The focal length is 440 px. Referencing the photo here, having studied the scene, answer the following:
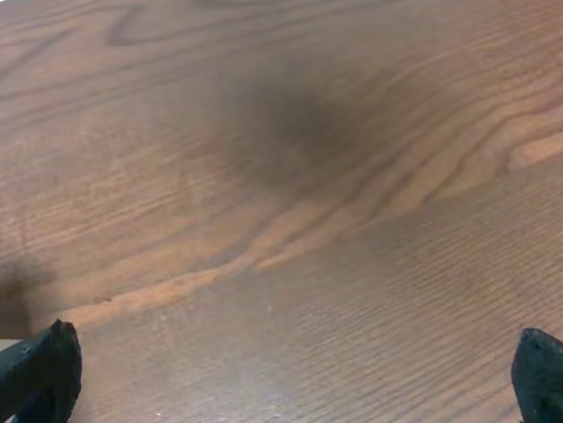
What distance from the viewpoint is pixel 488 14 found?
395 millimetres

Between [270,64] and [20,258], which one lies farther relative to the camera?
[270,64]

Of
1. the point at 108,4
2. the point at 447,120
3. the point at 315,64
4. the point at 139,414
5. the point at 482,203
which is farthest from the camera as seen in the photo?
the point at 108,4

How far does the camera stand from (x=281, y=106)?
38.2cm

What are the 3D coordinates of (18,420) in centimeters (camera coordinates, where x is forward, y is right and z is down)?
(8.2, -4.8, 3.8)

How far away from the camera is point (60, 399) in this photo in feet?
0.30

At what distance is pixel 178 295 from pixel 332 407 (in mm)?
139

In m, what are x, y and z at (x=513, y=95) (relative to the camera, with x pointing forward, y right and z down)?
(0.369, 0.202, -0.101)

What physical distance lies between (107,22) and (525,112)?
15.54 inches

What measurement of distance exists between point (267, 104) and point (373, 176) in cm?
11.2

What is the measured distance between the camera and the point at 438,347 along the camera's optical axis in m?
0.31

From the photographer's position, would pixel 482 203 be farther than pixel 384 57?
No

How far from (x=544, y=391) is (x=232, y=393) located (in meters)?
0.27

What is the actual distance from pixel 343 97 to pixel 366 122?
0.101ft

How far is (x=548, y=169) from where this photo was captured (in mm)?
347

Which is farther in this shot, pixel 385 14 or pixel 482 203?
pixel 385 14

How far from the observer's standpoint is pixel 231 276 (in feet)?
1.12

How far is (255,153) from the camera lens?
37.1 cm

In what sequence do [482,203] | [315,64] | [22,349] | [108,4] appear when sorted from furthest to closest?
[108,4], [315,64], [482,203], [22,349]

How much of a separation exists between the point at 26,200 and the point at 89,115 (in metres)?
0.09

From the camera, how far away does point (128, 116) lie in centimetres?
39.0

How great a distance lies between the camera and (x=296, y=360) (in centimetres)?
31.9

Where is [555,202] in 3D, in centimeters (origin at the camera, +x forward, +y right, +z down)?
(33.9, 21.8, -0.8)
